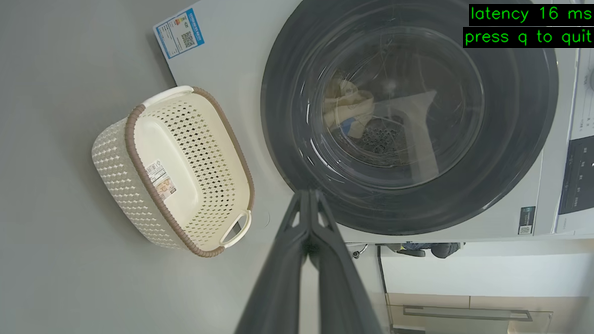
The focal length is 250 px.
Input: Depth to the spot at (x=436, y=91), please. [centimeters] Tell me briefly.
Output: About 41.2 cm from the camera.
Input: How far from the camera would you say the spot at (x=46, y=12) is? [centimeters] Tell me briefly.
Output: 36.2 cm or so.
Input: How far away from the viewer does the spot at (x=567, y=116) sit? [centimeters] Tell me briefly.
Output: Depth: 33.9 cm.
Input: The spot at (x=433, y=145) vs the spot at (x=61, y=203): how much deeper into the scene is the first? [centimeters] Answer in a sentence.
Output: The spot at (x=433, y=145) is 8.4 cm farther back.
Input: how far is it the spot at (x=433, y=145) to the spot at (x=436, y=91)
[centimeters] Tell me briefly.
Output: 9.9 cm or so.
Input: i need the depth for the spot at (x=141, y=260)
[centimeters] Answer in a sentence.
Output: It's about 45.5 cm away.
